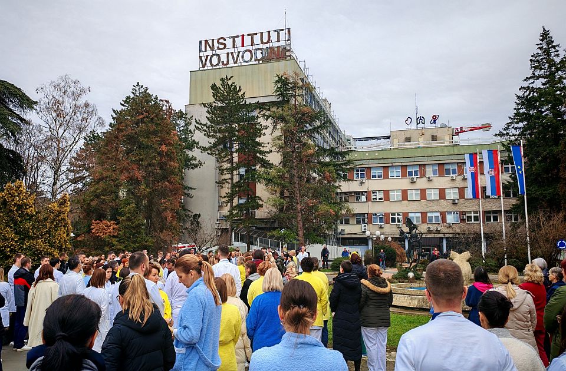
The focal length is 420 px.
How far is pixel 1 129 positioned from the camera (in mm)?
23312

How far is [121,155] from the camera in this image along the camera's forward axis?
37594 millimetres

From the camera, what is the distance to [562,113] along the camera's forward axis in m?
35.1

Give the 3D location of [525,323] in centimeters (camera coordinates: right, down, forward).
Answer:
(337, 192, 577)

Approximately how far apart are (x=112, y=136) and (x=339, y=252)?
2813cm

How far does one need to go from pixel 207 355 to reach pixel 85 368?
173 cm

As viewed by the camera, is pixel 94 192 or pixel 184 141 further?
pixel 184 141

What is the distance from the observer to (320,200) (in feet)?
119

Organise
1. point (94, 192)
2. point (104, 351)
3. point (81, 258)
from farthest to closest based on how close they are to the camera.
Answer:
point (94, 192) > point (81, 258) > point (104, 351)

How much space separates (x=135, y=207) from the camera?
118 feet

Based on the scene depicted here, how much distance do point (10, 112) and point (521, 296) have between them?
2707 centimetres

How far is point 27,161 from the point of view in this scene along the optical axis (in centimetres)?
3344

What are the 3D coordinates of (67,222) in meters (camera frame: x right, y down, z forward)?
(-10.98, 1.91, 21.14)

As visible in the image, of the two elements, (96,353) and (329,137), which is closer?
(96,353)

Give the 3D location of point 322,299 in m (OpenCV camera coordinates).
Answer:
(0.71, 2.07, 7.53)

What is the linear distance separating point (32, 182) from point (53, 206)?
53.3 ft

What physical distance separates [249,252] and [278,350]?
9319 millimetres

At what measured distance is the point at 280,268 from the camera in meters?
12.3

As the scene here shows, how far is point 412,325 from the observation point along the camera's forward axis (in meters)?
12.5

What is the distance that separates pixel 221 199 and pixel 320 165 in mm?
18982

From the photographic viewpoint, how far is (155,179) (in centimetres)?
3931

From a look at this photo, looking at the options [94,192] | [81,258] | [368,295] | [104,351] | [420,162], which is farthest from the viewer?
[420,162]
